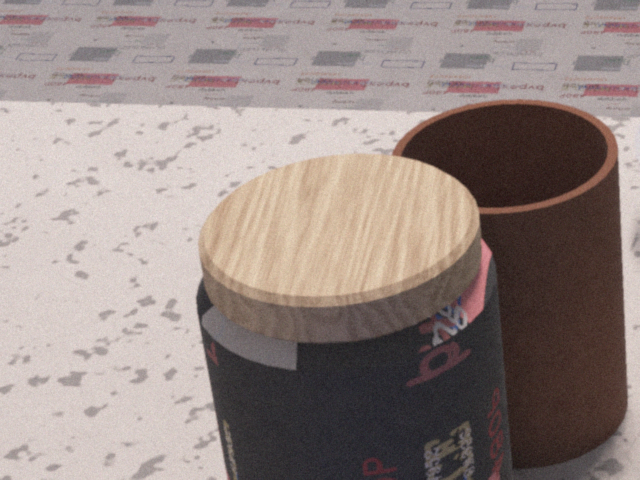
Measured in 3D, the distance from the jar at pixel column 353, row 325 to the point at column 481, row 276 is 46 millimetres.
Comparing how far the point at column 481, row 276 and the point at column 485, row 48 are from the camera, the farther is the point at column 485, row 48.
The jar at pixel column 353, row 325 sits 497 millimetres from the camera.
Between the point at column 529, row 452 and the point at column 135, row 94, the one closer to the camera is the point at column 529, row 452.
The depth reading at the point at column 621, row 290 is 598 millimetres.
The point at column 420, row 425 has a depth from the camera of 514 millimetres.
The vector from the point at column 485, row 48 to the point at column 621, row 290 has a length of 1923 millimetres.
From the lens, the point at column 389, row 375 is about 503 millimetres away.
